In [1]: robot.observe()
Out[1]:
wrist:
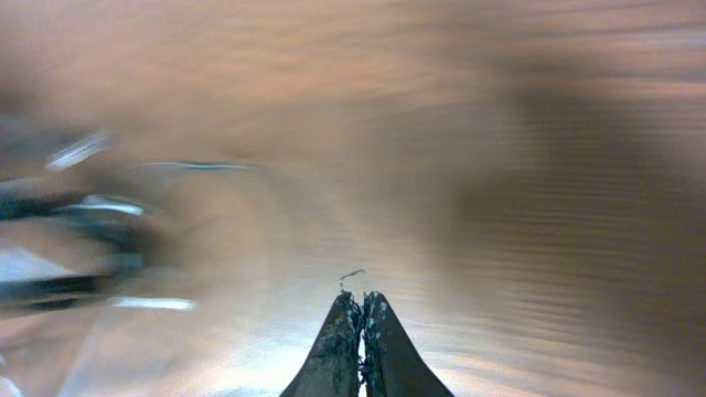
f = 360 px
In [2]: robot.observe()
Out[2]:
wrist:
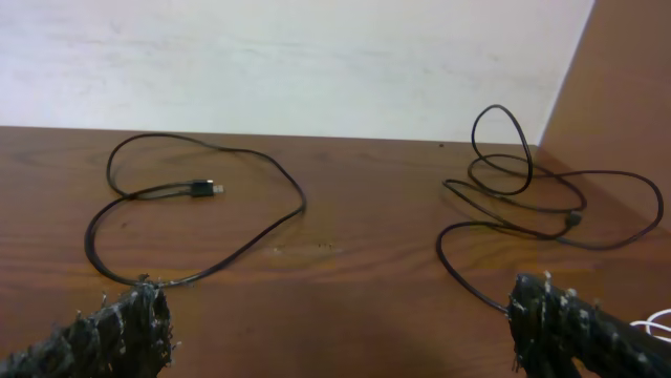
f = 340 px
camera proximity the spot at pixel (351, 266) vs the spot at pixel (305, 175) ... spot at pixel (351, 266)
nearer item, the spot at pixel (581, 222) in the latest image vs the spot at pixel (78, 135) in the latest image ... spot at pixel (581, 222) in the latest image
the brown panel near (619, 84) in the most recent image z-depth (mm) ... 526
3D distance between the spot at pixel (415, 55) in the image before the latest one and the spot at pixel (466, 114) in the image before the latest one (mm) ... 56
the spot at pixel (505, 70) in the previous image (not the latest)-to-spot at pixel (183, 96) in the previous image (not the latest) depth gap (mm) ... 40
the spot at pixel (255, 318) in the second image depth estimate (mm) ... 282
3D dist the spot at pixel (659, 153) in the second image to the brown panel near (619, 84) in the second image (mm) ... 126
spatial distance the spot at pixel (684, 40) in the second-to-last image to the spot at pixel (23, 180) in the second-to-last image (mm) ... 467
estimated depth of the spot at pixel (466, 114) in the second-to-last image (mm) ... 228
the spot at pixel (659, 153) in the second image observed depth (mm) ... 472
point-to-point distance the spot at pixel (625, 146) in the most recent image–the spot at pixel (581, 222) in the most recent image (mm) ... 165
